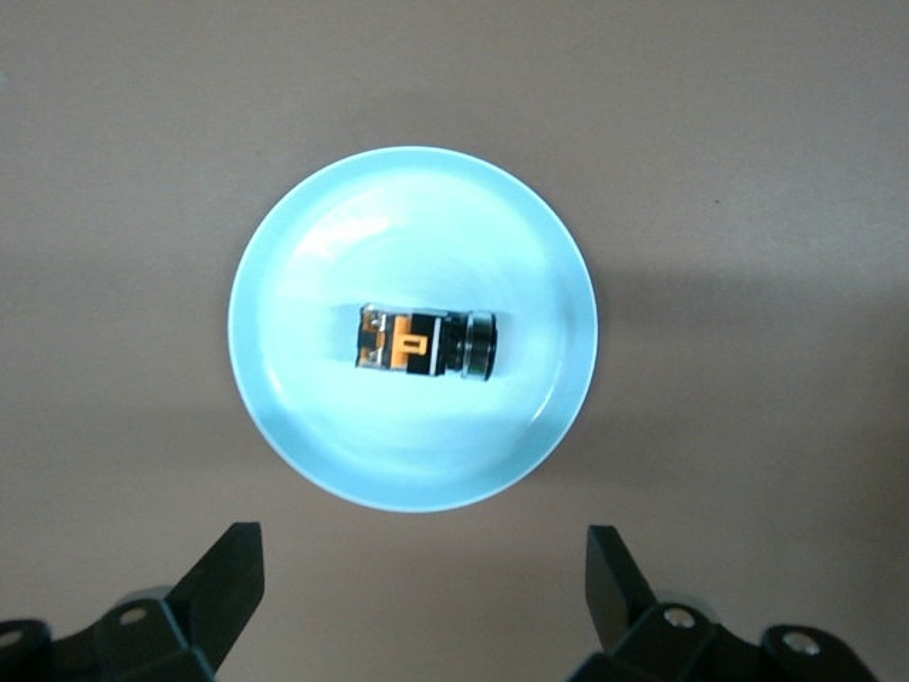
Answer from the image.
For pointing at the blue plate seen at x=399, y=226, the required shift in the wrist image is up.
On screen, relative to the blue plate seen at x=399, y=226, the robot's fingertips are lower.
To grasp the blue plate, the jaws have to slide left.
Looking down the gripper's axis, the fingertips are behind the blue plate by 5in.
